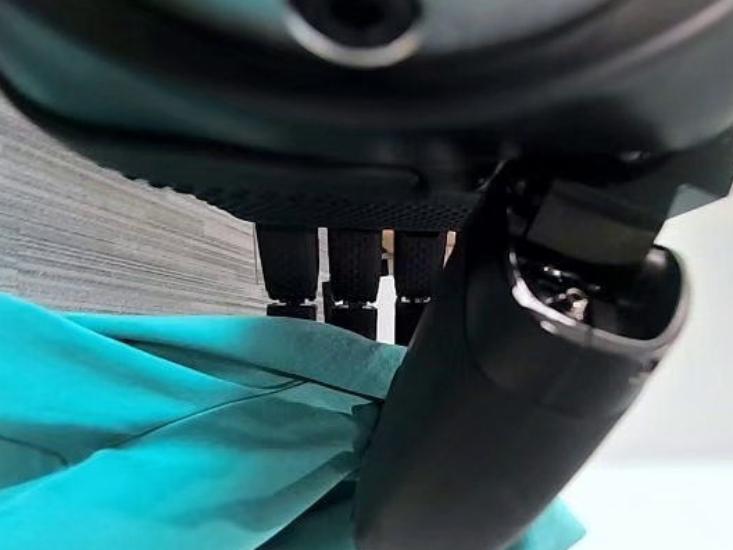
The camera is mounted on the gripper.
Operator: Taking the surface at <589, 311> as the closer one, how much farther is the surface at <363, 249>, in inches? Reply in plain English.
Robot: The range offset of the surface at <363, 249> beyond the surface at <589, 311> is 2.7 inches.
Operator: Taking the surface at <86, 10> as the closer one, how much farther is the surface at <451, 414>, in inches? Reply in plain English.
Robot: The range offset of the surface at <451, 414> beyond the surface at <86, 10> is 0.9 inches.
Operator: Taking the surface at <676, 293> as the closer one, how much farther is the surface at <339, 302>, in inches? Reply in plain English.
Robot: The range offset of the surface at <339, 302> beyond the surface at <676, 293> is 3.2 inches.
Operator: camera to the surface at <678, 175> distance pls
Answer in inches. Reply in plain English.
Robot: The surface at <678, 175> has a depth from the camera of 2.4 inches.
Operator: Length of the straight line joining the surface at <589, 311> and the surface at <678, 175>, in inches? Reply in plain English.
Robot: The real-world distance between the surface at <589, 311> and the surface at <678, 175> is approximately 1.0 inches.
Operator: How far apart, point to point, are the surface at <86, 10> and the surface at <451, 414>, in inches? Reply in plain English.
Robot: The estimated distance from the surface at <451, 414> to the surface at <86, 10> is 2.7 inches.
